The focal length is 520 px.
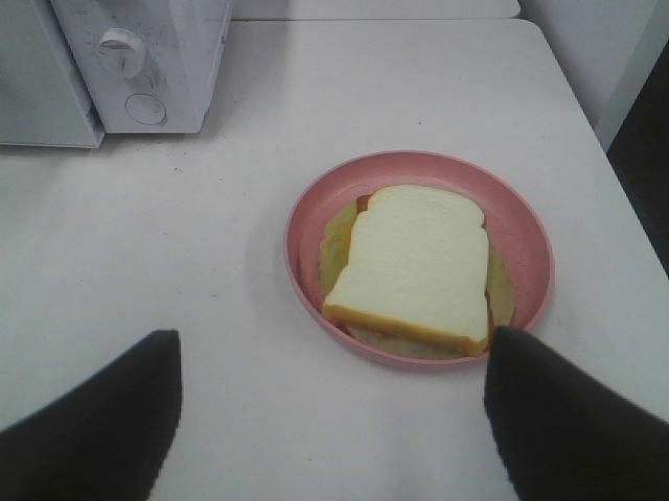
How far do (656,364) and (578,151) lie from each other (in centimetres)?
23.1

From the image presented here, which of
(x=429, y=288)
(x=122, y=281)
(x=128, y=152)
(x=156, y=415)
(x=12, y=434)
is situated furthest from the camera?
(x=128, y=152)

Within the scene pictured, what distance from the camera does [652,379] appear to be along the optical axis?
374 mm

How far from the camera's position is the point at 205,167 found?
1.683 ft

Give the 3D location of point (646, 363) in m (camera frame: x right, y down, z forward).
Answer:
(0.226, 0.097, 0.382)

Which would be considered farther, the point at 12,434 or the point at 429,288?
the point at 429,288

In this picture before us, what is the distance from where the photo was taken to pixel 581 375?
0.10 metres

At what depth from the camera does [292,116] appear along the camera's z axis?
1.850ft

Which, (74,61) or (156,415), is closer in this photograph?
(156,415)

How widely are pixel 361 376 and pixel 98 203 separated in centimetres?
29.0

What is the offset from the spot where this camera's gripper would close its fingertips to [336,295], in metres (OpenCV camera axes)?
(0.001, 0.014, 0.238)

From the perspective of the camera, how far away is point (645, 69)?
0.52m

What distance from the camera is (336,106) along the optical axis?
0.57 meters

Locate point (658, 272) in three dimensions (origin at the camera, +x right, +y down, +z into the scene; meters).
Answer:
(0.267, 0.035, 0.434)

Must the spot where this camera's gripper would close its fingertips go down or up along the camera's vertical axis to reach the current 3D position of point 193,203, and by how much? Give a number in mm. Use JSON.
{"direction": "up", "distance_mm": 56}

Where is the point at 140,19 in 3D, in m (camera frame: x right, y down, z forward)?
(-0.156, -0.170, 0.425)

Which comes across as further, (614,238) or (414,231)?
(614,238)

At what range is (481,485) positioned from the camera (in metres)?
0.33

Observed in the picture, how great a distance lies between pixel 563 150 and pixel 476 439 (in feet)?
1.04

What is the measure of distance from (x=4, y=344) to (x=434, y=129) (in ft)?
1.41

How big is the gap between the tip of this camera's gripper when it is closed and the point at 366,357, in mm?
270

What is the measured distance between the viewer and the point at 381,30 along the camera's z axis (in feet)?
2.22

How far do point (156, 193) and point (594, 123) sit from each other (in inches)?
18.48

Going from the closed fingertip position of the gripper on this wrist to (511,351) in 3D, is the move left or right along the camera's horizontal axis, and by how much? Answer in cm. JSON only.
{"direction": "right", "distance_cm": 3.6}

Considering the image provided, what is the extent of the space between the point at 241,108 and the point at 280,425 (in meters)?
0.35

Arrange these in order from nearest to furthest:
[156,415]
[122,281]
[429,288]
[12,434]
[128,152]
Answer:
[12,434] < [156,415] < [429,288] < [122,281] < [128,152]

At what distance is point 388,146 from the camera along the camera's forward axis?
1.747 ft
